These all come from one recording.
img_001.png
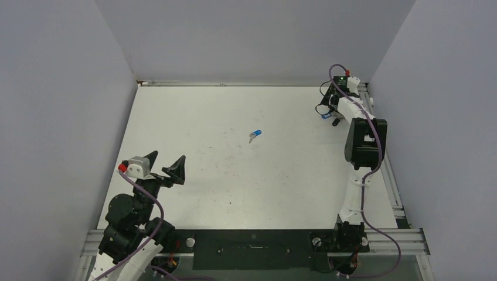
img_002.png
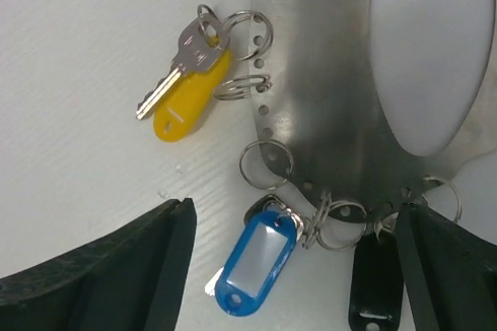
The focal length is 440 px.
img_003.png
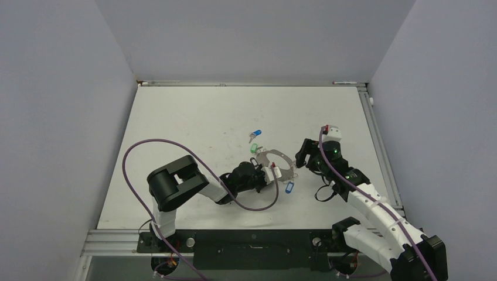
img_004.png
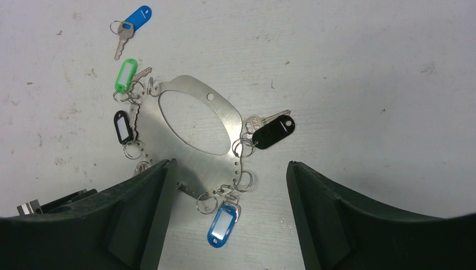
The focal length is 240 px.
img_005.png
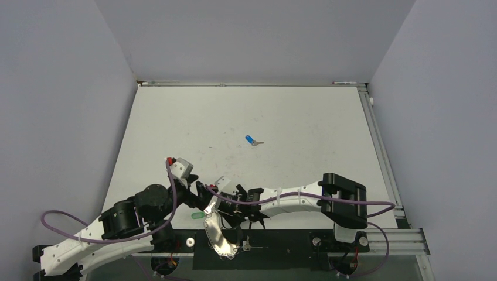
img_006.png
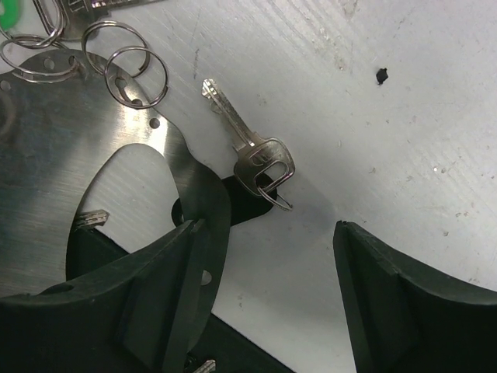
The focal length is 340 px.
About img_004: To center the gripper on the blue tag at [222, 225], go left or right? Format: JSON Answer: {"result": "left"}
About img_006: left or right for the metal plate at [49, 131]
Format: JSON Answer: {"result": "left"}
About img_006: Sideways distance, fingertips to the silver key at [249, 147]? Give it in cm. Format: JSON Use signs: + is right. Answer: {"right_cm": -0.8}
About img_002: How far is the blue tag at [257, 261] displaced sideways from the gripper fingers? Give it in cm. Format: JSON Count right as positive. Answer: {"right_cm": -1.7}
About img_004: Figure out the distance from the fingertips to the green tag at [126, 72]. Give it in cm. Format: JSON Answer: {"result_cm": 24.6}
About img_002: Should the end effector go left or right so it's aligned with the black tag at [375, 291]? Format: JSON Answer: {"result": "right"}
